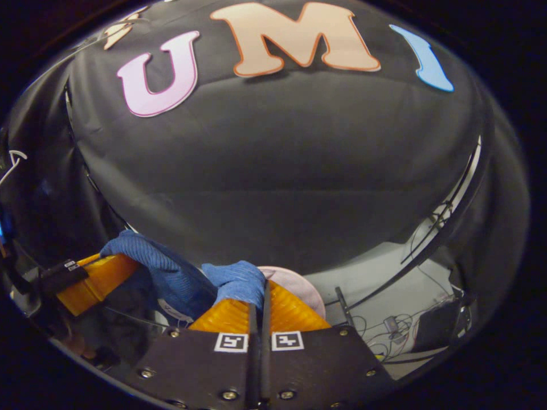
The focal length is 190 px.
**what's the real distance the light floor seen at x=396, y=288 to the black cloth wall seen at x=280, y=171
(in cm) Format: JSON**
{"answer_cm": 103.1}

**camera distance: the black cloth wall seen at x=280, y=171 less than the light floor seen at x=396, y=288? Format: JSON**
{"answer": true}

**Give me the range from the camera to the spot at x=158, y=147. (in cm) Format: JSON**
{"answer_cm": 41.4}

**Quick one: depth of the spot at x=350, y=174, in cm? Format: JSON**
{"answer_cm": 46.4}

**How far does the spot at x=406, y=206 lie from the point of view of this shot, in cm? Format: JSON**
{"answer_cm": 54.4}

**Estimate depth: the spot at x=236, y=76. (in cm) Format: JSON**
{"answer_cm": 31.9}

